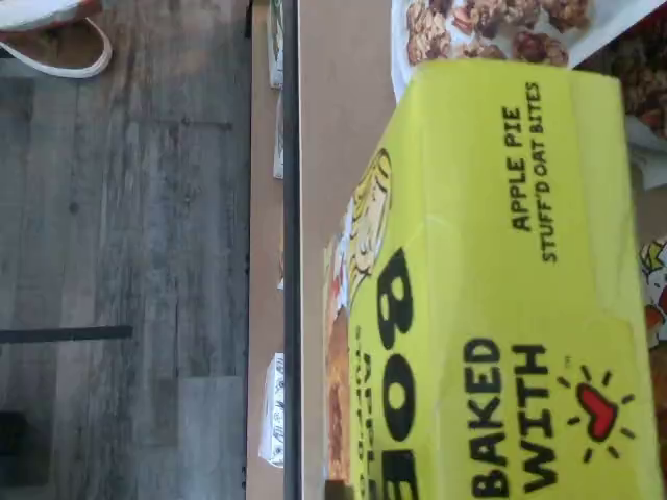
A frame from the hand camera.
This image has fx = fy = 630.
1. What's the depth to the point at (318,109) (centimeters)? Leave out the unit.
30.1
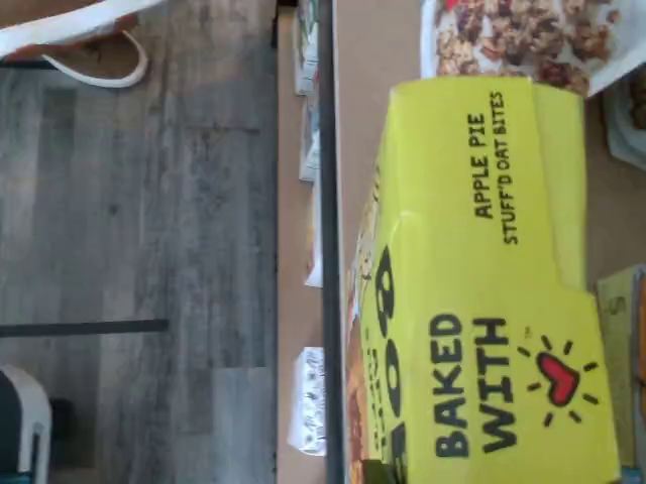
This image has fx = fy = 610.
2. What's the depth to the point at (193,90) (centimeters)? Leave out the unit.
111.4
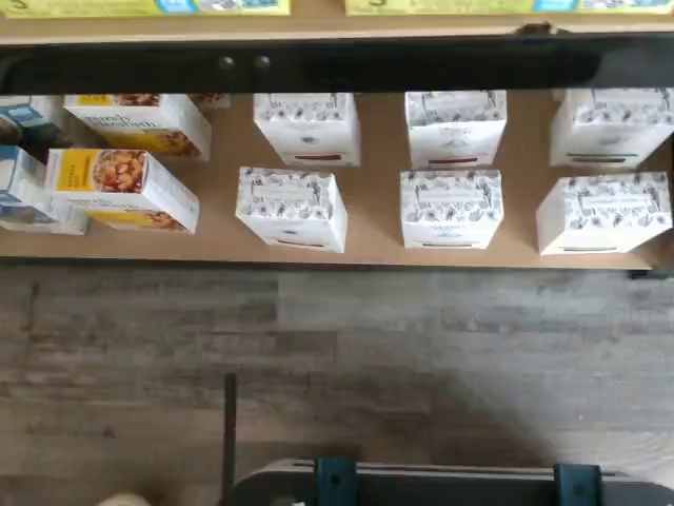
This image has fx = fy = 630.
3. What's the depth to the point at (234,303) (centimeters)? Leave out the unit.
105.6
